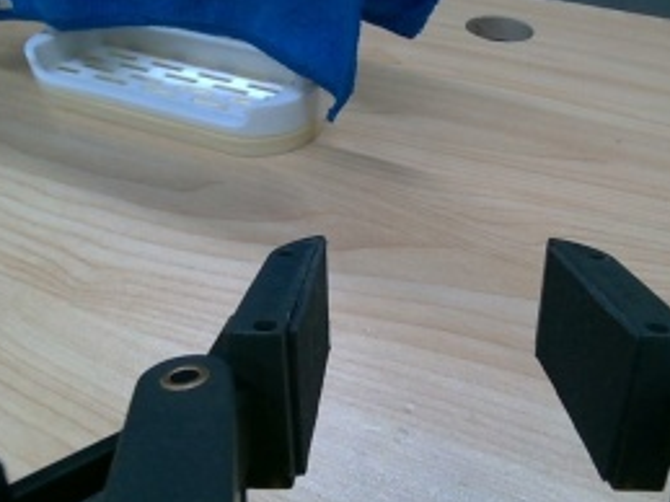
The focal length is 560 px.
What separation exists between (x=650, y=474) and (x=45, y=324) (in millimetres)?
194

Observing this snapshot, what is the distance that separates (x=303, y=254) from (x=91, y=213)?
18.1cm

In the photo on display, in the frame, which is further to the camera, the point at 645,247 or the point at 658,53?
the point at 658,53

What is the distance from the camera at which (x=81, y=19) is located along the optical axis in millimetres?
291

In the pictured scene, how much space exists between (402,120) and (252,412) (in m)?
0.25

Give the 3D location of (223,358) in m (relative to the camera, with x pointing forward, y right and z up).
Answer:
(0.074, -0.014, -0.014)

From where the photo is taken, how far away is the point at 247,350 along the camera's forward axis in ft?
0.24

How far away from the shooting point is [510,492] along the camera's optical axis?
0.501 ft

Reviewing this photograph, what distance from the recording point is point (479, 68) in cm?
35.3

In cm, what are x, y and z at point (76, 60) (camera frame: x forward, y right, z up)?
(32.3, -14.0, 10.4)

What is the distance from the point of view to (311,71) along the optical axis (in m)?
0.26

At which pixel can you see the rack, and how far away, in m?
[179,91], 0.301 m

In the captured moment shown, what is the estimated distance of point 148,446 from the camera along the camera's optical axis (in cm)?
6.0

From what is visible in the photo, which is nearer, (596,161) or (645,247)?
(645,247)

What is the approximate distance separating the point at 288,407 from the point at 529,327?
0.471ft

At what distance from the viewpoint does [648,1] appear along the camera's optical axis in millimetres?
1380

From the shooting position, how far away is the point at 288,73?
30.5cm
